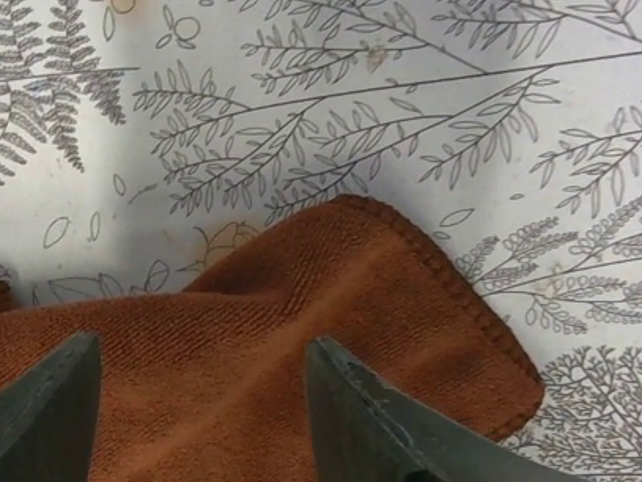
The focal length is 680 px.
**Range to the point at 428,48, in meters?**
It's 0.188 m away.

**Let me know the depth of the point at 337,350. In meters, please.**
Estimated at 0.132 m.

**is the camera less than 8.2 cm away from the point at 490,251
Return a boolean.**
False

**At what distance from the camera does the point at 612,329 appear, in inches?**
It's about 8.0 in away.

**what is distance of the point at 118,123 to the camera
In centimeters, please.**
Estimated at 19.4 cm.

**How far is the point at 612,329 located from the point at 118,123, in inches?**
Approximately 5.9 in.

